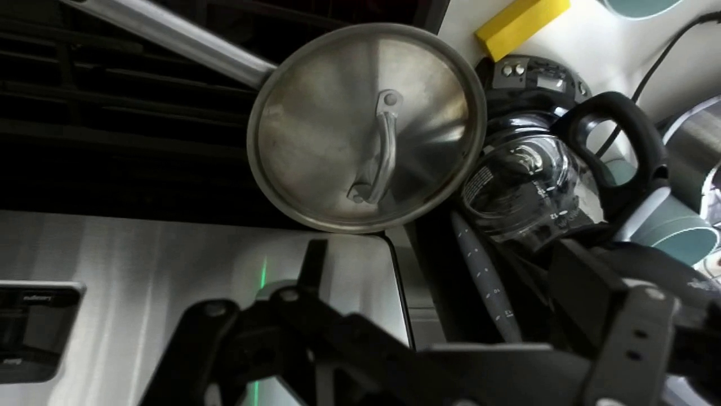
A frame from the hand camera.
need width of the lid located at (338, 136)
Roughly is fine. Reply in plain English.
That'd be about 0.19m.
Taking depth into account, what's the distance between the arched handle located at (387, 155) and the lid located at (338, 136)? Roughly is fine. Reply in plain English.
Straight line: 0.04m.
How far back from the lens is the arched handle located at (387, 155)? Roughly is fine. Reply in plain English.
Maybe 0.30m.
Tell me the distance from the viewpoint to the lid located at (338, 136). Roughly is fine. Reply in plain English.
Its depth is about 0.32m.
